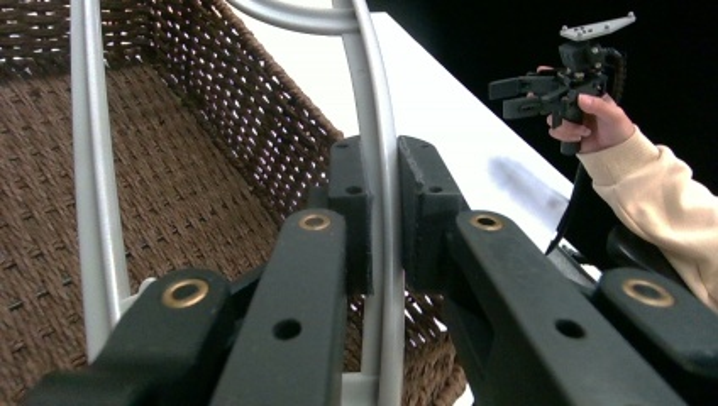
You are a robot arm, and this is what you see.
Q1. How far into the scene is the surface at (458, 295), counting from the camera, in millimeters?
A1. The surface at (458, 295) sits about 82 millimeters away.

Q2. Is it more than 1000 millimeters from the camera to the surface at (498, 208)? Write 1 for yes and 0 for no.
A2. 0

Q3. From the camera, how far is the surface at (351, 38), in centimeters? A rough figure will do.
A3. I'd say 12 centimeters.

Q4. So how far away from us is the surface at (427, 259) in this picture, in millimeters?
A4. I'd estimate 90 millimeters.

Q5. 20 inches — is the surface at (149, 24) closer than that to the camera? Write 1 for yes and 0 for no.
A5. 1

